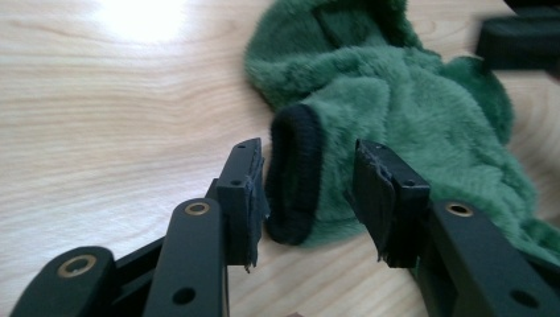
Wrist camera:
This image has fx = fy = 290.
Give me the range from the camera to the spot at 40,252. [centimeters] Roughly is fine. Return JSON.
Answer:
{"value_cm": 9}
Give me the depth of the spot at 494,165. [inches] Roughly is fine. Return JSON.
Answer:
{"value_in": 5}
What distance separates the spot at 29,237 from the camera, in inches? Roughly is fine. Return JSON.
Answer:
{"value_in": 3}
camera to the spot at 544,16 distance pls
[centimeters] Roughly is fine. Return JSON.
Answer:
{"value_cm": 16}
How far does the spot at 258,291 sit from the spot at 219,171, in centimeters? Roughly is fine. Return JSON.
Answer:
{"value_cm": 5}
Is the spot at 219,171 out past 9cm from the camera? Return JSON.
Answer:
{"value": true}
